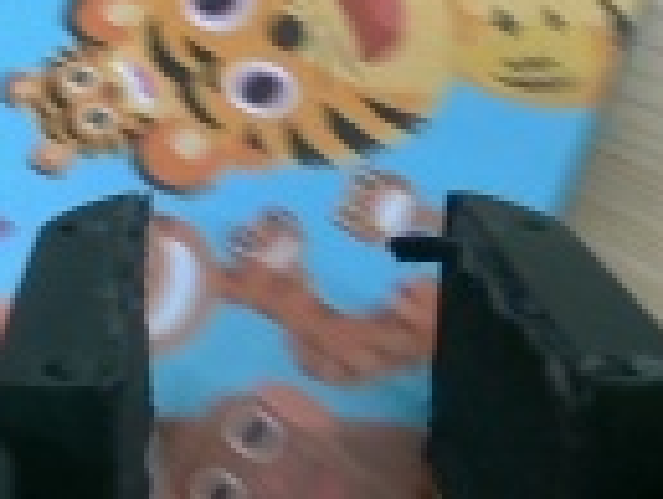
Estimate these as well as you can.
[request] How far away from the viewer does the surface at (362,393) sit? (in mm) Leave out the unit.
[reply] 114
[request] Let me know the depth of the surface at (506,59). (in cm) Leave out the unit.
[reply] 13.7
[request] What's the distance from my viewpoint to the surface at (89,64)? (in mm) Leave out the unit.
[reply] 136
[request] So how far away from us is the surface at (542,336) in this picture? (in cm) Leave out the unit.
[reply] 7.5
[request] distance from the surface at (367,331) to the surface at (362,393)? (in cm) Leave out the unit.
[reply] 0.7
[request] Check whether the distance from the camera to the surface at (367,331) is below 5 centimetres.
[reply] No.
